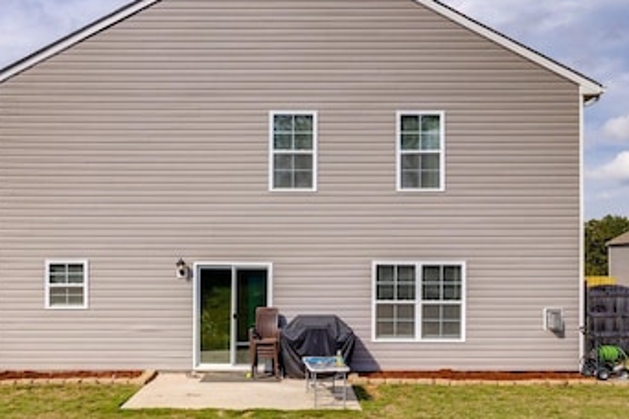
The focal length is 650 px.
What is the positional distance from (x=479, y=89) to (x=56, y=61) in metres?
7.91

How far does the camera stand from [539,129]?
481 inches

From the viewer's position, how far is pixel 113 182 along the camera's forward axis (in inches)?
469

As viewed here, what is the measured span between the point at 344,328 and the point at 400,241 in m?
1.86

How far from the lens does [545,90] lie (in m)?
12.2

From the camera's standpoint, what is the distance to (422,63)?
1208 centimetres

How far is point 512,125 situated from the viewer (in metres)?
12.2

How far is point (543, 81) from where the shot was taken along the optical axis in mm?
12140

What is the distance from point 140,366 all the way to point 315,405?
3.78m

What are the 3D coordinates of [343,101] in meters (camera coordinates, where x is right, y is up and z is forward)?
(0.53, 2.02, 12.04)

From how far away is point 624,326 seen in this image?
15986mm

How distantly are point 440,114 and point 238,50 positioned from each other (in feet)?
13.0

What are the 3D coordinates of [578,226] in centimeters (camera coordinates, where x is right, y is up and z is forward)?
(485, -28, 1230)

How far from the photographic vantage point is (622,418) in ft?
31.8

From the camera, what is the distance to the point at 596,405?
1037 centimetres

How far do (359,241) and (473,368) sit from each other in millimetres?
3053

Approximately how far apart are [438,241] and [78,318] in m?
6.73

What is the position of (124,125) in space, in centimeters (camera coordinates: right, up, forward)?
(-354, 157, 1190)
